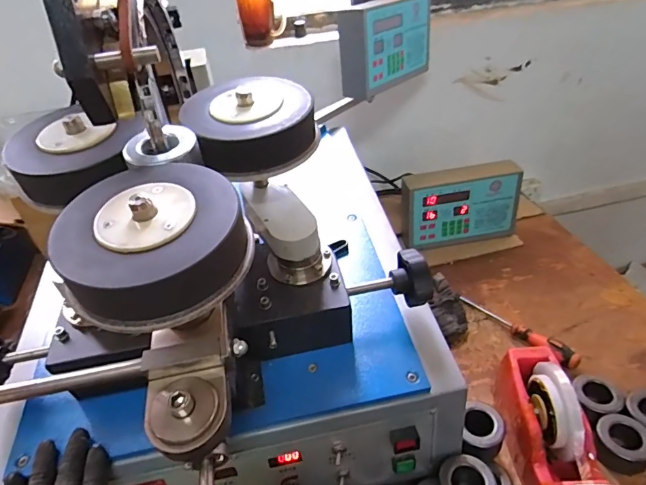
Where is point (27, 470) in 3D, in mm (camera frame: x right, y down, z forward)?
(-278, 214, 406)

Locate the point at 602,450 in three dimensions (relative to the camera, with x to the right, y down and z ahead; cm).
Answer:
(34.5, 25.7, 54.1)

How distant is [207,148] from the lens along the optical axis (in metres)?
0.40

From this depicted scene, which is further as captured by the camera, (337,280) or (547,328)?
(547,328)

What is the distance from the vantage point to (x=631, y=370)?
64.4 cm

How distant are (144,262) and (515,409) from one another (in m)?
0.48

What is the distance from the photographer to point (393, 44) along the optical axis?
81.7 cm

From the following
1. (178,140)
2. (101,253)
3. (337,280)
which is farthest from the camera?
(337,280)

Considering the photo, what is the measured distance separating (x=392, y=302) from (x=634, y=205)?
1284mm

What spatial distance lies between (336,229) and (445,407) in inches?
10.66

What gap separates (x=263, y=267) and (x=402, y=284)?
0.15 meters

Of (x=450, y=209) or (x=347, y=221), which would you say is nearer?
(x=347, y=221)

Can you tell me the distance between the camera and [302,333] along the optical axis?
463mm

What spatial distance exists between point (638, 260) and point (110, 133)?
1.64m

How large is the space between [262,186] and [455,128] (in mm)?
745

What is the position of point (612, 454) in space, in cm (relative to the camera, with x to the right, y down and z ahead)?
(35.4, 26.0, 53.6)

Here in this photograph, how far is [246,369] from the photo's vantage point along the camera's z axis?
0.46 m

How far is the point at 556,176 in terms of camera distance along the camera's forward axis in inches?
47.84

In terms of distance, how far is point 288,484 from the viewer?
1.575ft

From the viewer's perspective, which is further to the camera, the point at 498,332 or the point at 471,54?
the point at 471,54

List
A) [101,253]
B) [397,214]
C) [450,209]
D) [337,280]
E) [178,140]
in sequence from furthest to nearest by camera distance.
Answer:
[397,214]
[450,209]
[337,280]
[178,140]
[101,253]

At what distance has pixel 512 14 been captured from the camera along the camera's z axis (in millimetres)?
963

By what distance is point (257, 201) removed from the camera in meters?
0.48
